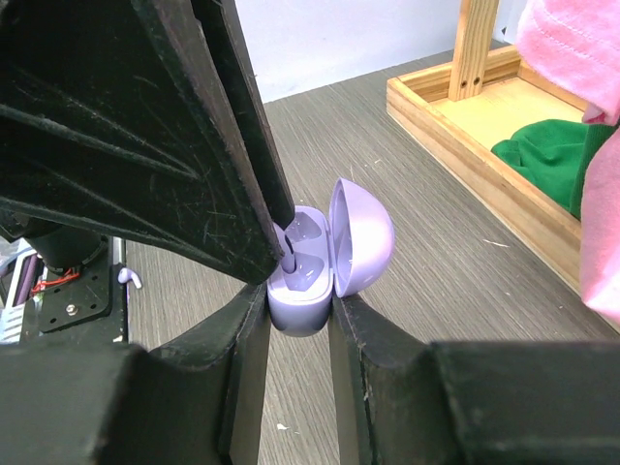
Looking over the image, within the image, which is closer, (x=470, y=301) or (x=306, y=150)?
(x=470, y=301)

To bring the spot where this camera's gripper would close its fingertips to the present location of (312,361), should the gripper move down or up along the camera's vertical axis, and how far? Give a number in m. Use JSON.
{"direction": "down", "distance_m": 0.088}

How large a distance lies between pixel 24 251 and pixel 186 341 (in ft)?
1.64

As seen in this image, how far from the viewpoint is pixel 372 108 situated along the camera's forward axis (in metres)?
0.59

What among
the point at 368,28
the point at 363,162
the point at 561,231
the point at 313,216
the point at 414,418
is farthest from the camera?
the point at 368,28

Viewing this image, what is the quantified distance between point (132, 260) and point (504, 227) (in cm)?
41.0

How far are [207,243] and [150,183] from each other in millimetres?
22

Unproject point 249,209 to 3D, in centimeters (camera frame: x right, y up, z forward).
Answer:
(-1.4, 0.7, 9.5)

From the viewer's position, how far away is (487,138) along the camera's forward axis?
49.9 cm

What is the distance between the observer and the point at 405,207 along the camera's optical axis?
43.5cm

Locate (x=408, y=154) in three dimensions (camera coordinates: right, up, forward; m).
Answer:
(0.137, 0.109, 0.502)

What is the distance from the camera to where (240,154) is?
0.291ft

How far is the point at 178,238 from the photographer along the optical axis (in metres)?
0.10

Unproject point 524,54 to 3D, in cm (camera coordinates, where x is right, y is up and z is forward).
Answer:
(10.3, 8.5, 17.6)

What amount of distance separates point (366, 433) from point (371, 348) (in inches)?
0.70

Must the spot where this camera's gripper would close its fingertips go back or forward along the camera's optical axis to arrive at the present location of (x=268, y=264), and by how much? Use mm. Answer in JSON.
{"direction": "back", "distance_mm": 42}

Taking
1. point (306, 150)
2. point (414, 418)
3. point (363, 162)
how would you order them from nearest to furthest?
point (414, 418), point (363, 162), point (306, 150)

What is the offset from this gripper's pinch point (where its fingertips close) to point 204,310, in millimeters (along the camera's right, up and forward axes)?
(-96, -55, 224)

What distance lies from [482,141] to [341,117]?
0.21 metres

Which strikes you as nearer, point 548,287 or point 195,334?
point 195,334

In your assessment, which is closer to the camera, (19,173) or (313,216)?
(19,173)

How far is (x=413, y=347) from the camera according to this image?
7.7cm

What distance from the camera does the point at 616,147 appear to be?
0.20 meters

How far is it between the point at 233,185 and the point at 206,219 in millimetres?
14

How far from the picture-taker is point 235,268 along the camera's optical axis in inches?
4.28

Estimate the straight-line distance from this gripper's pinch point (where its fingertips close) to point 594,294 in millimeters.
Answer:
225

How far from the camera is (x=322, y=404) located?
29.8 cm
